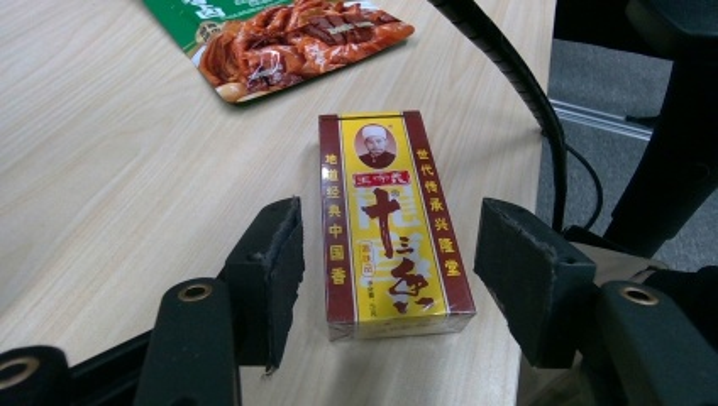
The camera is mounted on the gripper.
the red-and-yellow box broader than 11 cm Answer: No.
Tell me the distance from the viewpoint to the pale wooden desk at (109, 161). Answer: 21.5 cm.
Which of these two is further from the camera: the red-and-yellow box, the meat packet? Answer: The meat packet.
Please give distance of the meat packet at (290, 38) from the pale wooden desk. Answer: 15.1 cm.
